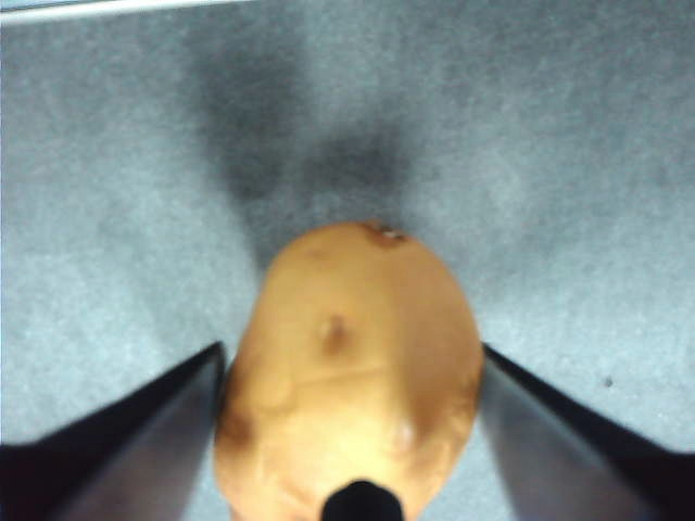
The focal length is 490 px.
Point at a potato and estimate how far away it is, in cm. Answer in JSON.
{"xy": [348, 370], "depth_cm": 9.5}
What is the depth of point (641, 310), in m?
0.147
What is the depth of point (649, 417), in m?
0.163
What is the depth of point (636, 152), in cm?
12.8
